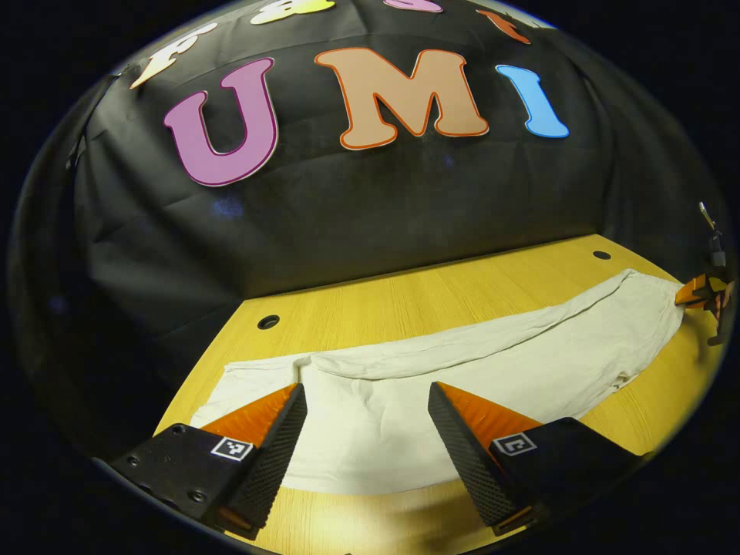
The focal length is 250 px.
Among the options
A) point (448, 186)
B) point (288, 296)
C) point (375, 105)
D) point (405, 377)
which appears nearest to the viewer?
point (405, 377)

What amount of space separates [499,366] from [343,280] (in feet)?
1.33

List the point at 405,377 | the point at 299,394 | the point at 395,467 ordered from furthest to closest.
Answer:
1. the point at 405,377
2. the point at 395,467
3. the point at 299,394

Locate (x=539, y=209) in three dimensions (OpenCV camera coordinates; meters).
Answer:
(0.426, -0.197, 0.492)

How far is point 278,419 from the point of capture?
3.65 inches

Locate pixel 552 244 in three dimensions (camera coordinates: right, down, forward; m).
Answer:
(0.497, -0.105, 0.535)

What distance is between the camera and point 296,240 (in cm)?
51.1

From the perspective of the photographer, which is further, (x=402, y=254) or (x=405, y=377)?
(x=402, y=254)

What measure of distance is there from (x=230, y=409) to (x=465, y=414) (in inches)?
12.80

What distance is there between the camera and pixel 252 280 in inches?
21.77

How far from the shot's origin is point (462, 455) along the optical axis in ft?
0.24

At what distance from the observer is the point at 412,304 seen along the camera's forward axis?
1.448ft

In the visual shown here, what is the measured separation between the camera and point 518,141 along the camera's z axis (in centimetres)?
41.0

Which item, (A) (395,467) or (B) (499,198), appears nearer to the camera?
(A) (395,467)

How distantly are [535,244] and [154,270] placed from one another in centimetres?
101.4

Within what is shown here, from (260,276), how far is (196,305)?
0.22m

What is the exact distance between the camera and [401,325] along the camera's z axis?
1.288 feet

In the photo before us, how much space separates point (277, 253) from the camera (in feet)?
1.72

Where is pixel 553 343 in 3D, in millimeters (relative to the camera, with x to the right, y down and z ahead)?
(251, 100, 259)

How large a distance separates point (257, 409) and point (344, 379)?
203 millimetres

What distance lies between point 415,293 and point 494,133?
44.2 cm

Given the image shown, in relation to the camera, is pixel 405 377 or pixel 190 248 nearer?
pixel 405 377

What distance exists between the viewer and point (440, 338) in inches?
13.28
